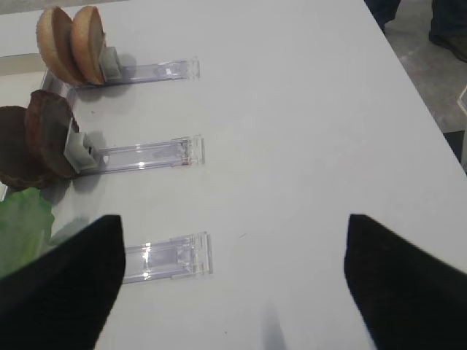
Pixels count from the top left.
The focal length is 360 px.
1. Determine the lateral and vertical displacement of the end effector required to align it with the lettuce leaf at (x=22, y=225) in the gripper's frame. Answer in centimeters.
Left 16.4 cm, down 7.9 cm.
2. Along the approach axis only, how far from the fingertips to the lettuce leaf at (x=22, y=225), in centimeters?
13.7 cm.
